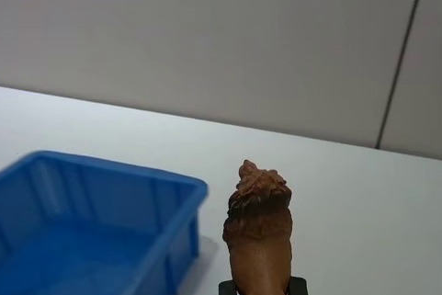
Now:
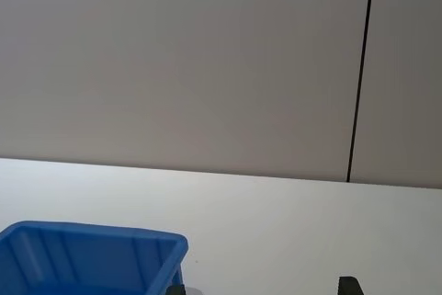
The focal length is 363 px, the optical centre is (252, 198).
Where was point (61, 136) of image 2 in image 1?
[85, 72]
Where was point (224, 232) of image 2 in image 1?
hidden
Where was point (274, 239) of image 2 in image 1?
[294, 198]
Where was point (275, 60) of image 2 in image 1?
[316, 7]
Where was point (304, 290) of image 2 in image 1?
[321, 252]
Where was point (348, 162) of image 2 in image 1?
[380, 127]
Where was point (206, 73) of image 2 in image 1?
[241, 17]
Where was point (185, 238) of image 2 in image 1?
[205, 183]
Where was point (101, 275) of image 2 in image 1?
[117, 214]
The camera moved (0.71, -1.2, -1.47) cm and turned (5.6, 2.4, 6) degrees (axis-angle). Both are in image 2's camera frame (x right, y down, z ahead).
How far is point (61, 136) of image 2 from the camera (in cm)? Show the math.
In image 1: (85, 72)
Lens distortion: small
Without the rotation = (85, 72) rotated by (-5.6, -2.4, -6) degrees = (60, 127)
Parallax in y = 127 - 136 = -9 px, too small to triangulate
Estimated depth ~ 60.9 cm
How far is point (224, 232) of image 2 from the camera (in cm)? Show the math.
In image 1: hidden, so can't triangulate
Estimated depth ~ 44.9 cm
